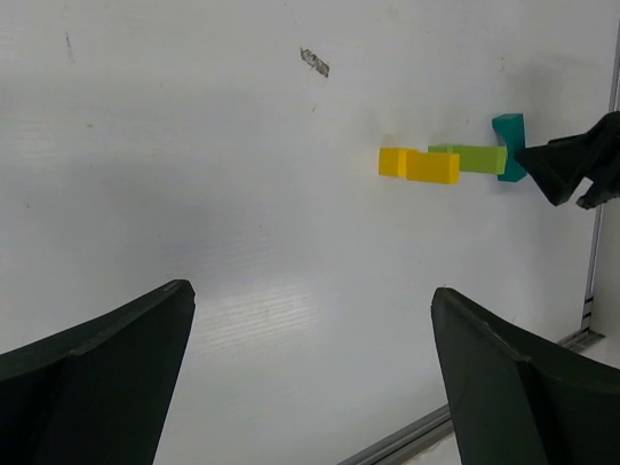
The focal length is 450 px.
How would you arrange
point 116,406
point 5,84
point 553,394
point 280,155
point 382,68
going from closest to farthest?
point 553,394
point 116,406
point 5,84
point 280,155
point 382,68

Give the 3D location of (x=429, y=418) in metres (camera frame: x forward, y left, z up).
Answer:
(0.531, -0.145, -0.225)

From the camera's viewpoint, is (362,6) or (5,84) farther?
(362,6)

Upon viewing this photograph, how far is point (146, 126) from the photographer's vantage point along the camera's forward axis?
296 millimetres

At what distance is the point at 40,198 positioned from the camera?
26.8 centimetres

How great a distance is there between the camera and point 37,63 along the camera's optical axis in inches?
10.15

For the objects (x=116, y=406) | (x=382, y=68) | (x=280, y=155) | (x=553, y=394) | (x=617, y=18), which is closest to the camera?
(x=553, y=394)

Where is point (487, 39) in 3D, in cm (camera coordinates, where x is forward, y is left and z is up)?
(47.9, -19.2, 20.8)

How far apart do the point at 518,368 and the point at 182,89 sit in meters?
0.284

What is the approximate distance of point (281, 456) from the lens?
0.407 m

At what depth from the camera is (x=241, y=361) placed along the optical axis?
366 millimetres

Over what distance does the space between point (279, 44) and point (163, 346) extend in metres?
0.276

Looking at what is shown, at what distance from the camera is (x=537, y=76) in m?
0.546

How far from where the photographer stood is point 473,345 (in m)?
0.105

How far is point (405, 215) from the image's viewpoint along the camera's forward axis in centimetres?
45.0

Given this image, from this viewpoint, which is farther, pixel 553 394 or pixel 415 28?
pixel 415 28

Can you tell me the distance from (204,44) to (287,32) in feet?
0.226

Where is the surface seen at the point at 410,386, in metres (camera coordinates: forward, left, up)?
(0.499, -0.113, -0.174)

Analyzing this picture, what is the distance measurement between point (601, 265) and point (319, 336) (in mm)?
643

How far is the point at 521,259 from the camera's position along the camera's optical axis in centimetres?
59.4

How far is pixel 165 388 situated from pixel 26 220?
0.193 m

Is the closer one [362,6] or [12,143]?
[12,143]

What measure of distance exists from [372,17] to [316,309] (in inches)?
10.17
